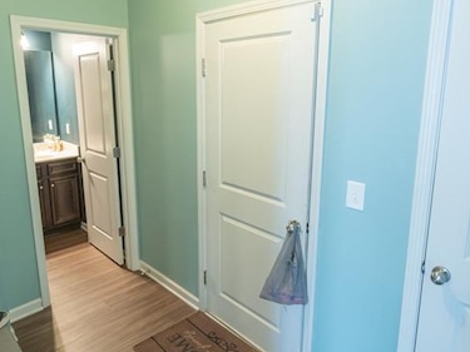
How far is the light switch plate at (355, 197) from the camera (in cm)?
151.9
